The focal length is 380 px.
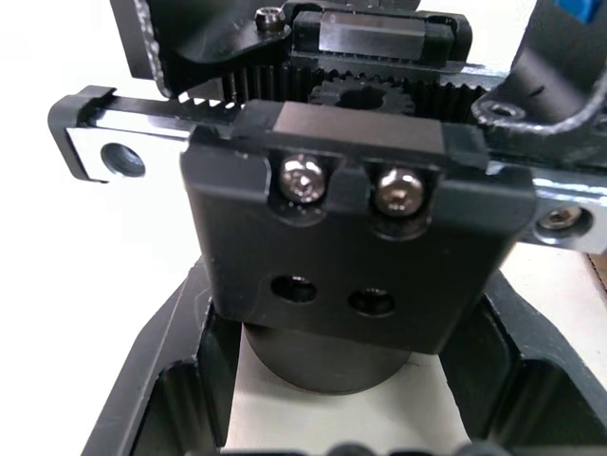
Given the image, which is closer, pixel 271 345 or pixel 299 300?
pixel 299 300

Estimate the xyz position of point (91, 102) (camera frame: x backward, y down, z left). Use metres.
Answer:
(-0.063, -0.021, 0.036)

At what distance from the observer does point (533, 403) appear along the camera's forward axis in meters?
0.06

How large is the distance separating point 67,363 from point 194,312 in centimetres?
5.6

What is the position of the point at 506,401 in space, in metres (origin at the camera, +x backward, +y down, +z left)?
(-0.063, 0.029, -0.035)

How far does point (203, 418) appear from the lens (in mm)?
65

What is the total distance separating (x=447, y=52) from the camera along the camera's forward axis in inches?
2.69

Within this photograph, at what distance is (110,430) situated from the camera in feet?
0.17

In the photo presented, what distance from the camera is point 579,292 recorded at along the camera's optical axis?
110 mm

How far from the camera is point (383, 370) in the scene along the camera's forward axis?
85 mm

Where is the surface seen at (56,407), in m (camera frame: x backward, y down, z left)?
(-0.090, 0.044, 0.060)

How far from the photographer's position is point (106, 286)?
11.0 cm

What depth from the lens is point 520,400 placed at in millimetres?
62

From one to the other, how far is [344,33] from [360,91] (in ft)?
0.04

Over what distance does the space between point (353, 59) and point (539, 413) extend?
6.7cm

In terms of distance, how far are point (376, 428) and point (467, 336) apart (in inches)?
1.40

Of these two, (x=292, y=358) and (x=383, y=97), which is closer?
(x=383, y=97)

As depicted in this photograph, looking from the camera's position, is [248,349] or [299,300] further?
[248,349]

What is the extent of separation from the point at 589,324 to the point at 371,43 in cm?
9.9

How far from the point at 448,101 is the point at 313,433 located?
0.258ft

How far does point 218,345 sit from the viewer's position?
0.07 meters
